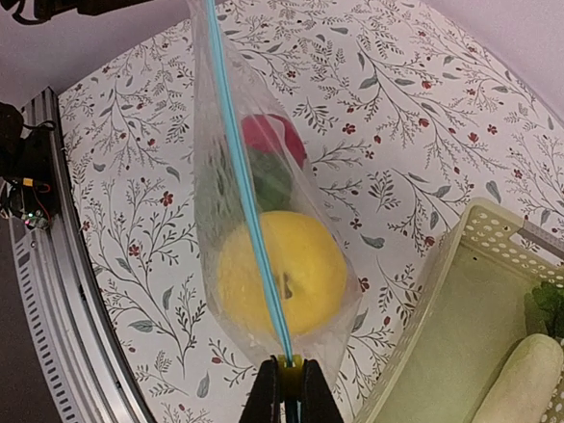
which one is more distant the small yellow slider at x=284, y=367 or the metal rail at x=64, y=294 Answer: The farther one is the metal rail.
which one is more distant the surface at x=51, y=165 or the surface at x=211, y=346 Answer: The farther one is the surface at x=51, y=165.
which one is more distant the surface at x=502, y=307 or the surface at x=368, y=93 Answer: The farther one is the surface at x=368, y=93.
which one is more distant the surface at x=520, y=282 or the surface at x=498, y=45 Answer: The farther one is the surface at x=498, y=45.
From this vantage point, how far off is the surface at x=379, y=184? Answer: The surface at x=379, y=184 sits about 377 millimetres away.
